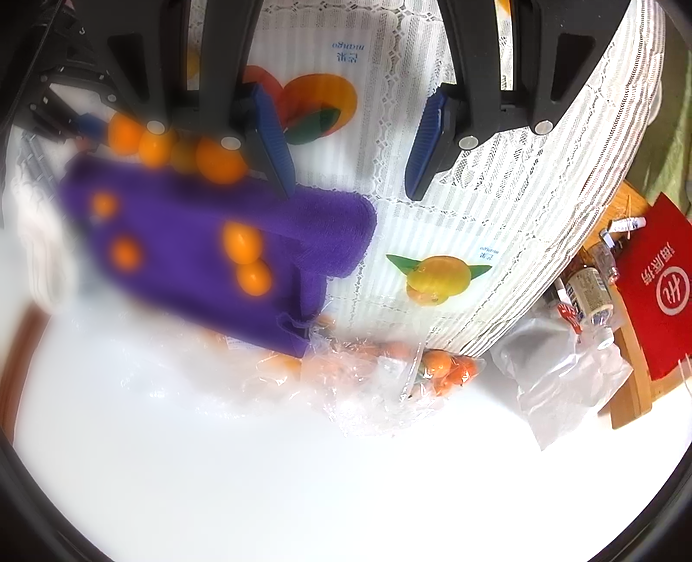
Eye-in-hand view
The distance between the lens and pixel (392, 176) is 16.1 centimeters.
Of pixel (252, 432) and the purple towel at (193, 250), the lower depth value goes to the purple towel at (193, 250).
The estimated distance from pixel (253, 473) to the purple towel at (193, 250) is 32.9 centimeters.
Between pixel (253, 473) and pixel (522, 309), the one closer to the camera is pixel (522, 309).
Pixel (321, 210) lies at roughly 16.5 centimeters from the camera.
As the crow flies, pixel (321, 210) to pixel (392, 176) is 5.0 centimeters.
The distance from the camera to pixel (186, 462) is 26.7 centimeters.
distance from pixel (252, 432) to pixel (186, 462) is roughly 13.3 centimeters
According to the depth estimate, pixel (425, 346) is 30.8 centimeters from the camera.
